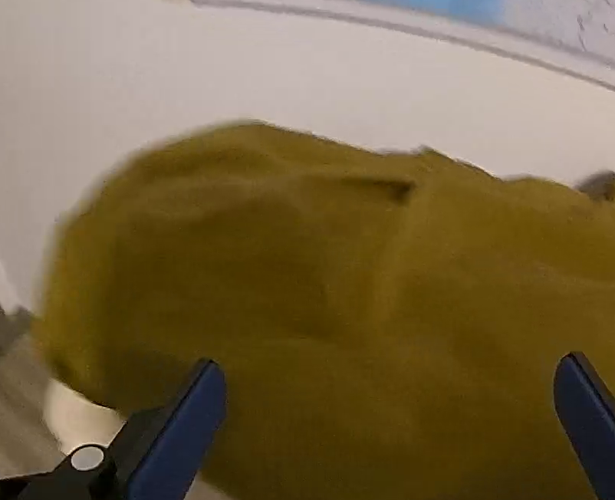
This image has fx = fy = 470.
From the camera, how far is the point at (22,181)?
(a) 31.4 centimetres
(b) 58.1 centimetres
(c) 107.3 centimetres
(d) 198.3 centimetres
(b) 58.1 centimetres
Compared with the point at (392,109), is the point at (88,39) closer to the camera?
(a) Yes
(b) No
(b) No
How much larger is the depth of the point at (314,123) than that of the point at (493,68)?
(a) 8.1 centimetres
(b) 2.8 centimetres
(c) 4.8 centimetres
(a) 8.1 centimetres
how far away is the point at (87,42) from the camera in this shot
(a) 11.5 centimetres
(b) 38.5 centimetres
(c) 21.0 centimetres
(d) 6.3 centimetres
(b) 38.5 centimetres
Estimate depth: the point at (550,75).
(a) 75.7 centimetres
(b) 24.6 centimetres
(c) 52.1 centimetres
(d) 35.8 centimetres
(b) 24.6 centimetres
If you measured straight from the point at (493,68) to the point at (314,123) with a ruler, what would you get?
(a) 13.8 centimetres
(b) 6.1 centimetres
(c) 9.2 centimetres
(a) 13.8 centimetres
